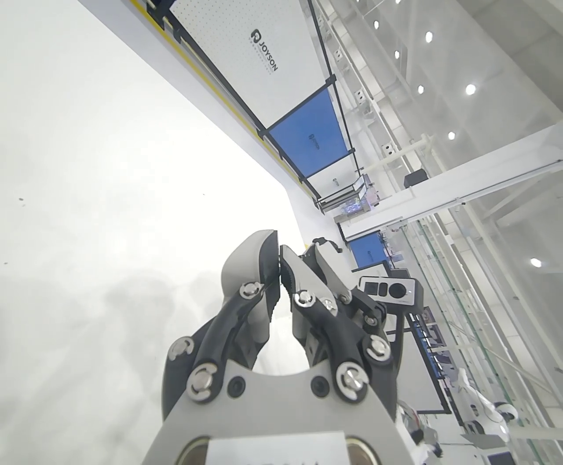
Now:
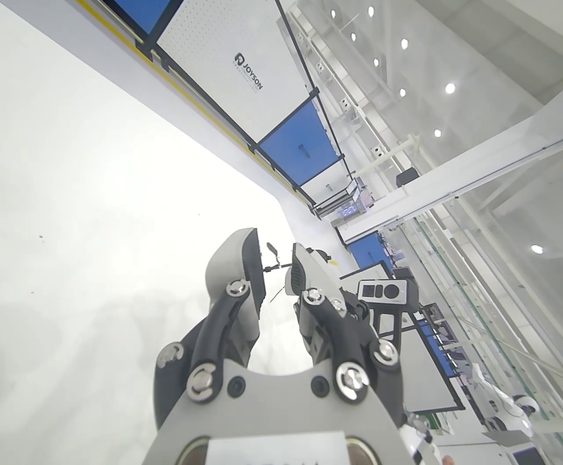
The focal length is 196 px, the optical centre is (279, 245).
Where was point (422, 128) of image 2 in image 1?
[437, 129]
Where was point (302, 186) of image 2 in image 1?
[309, 178]
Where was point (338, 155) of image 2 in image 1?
[348, 149]
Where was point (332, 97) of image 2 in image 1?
[347, 88]
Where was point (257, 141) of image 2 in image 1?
[266, 126]
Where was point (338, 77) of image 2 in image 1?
[356, 67]
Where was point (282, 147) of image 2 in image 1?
[292, 135]
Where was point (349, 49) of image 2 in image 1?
[371, 37]
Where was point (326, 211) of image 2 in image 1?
[330, 206]
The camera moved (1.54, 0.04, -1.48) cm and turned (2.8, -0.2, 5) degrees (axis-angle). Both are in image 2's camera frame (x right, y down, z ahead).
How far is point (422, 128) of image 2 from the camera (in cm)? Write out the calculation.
Same point in image 1: (437, 129)
Lens distortion: small
Without the rotation = (437, 129) rotated by (-2.8, 0.2, -5) degrees = (424, 128)
Disparity in x = 424 − 422 = 2 px, too small to triangulate
Depth by eye ≈ 412.0 cm
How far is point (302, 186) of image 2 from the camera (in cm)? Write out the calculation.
Same point in image 1: (309, 178)
Lens distortion: small
Without the rotation = (309, 178) rotated by (-2.8, 0.2, -5) degrees = (304, 186)
Disparity in x = 304 − 302 = 2 px, too small to triangulate
Depth by eye ≈ 373.5 cm
